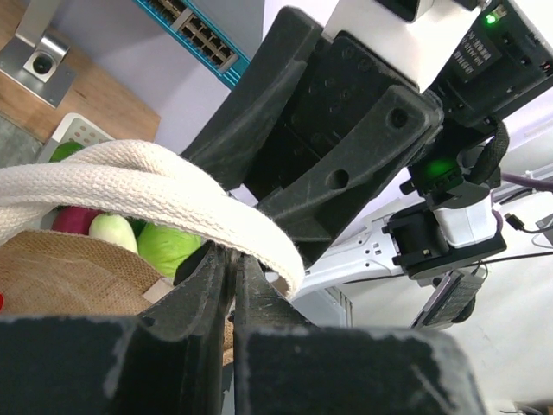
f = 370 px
Depth to the spot at column 189, row 296, please.
A) 45mm
B) 22mm
C) 11mm
D) 92mm
D
Estimate depth: the spot at column 529, row 201.
A) 2897mm
B) 745mm
C) 1172mm
D) 1843mm
B
How much distance separates the camera from the spot at column 290, row 128?
A) 128mm
B) 299mm
C) 196mm
D) 84mm
C
Give the depth of the spot at column 365, row 60 relative to the camera.
A) 92mm
B) 165mm
B
How much distance separates the camera from the spot at column 542, row 236?
A) 717mm
B) 1524mm
C) 492mm
D) 1046mm
A
